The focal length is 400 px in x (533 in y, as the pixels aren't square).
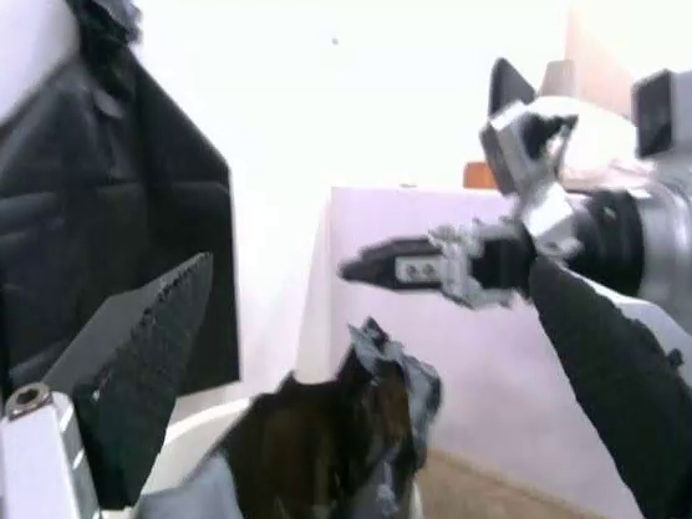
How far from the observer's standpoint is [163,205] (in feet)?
1.719

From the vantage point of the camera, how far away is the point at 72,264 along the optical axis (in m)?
0.434

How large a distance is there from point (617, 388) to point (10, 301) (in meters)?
0.478

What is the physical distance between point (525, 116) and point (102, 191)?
446 millimetres

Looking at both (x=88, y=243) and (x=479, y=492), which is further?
(x=479, y=492)

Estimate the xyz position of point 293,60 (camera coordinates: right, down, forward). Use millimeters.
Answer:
(-101, -288, 780)

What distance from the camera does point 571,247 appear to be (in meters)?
0.274

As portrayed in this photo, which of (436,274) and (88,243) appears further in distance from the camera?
(88,243)

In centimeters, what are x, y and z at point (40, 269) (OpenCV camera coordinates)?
(-31.1, 0.8, 40.1)

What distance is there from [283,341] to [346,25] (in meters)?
0.563

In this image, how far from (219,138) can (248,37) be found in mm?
146

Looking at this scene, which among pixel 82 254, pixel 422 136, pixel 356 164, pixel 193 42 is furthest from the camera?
pixel 422 136

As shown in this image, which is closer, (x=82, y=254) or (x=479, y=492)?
(x=82, y=254)

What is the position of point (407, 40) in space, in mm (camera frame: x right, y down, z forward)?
(190, -500, 1236)

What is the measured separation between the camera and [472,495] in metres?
0.755

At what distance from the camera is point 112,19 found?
446mm

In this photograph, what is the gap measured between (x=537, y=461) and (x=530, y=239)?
587mm

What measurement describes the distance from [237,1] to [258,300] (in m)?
0.381

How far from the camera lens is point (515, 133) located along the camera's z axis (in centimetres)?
28.0

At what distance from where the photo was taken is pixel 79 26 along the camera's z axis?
1.468 feet

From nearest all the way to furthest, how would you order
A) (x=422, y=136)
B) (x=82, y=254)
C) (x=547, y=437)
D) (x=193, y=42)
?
(x=82, y=254) < (x=193, y=42) < (x=547, y=437) < (x=422, y=136)

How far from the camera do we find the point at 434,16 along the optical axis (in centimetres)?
141.1

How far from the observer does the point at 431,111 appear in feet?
4.672
